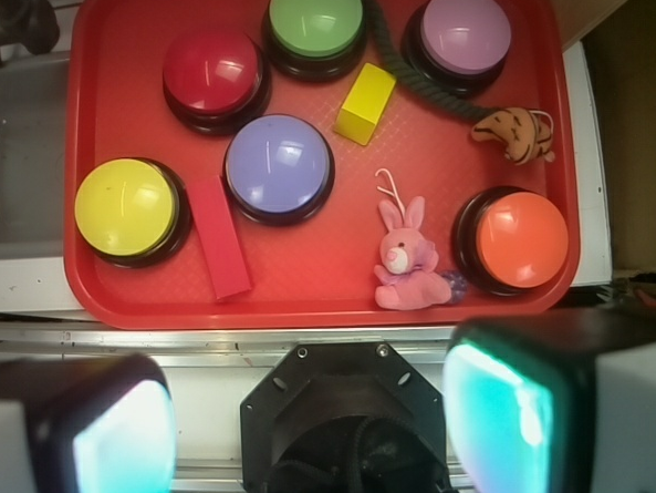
Give a pixel on the red tray, and its distance along the optical axis in centimeters. Answer in JSON. Answer: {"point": [310, 289], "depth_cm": 28.9}
Is there a small yellow wedge block in this image? Answer in JSON. Answer: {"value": true}
how far apart the yellow button at (124,207) and pixel (205,113)
I need it in centimeters. Answer in JSON. Answer: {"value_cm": 9.1}
how far away is the long red block at (220,238) from the camera in this shot
I need it in centimeters. Answer in JSON. Answer: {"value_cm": 27.6}
